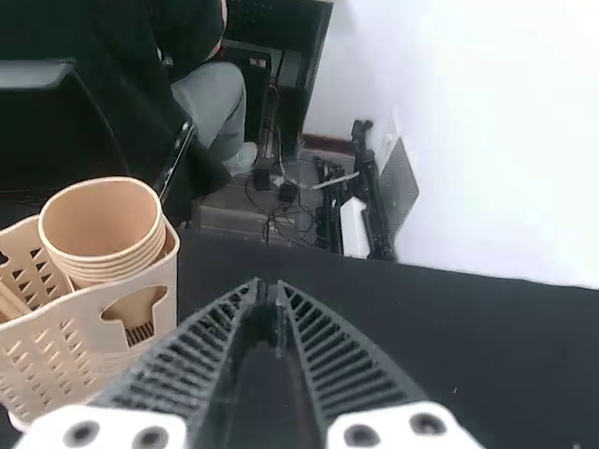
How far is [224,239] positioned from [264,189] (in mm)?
1106

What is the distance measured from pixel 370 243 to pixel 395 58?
633 mm

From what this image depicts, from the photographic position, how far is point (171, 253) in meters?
0.283

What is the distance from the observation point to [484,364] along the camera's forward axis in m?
0.453

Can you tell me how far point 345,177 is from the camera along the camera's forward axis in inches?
61.99

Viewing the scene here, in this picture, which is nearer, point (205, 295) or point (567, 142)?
point (205, 295)

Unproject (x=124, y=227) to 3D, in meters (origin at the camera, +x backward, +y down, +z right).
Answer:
(-0.312, 0.005, -0.125)

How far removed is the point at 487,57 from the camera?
927 millimetres

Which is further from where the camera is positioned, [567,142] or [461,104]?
[461,104]

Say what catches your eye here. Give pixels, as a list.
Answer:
- basket [55, 375]

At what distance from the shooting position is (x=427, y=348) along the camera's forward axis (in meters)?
0.453

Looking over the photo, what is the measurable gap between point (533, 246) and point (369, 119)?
994 millimetres

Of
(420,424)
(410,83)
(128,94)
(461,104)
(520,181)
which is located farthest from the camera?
(410,83)

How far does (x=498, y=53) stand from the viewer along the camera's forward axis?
2.925 ft

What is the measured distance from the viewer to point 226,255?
19.26 inches

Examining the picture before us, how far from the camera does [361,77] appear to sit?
1.590m

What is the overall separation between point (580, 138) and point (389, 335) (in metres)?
0.481

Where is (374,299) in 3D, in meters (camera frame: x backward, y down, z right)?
(-0.483, 0.090, 0.092)
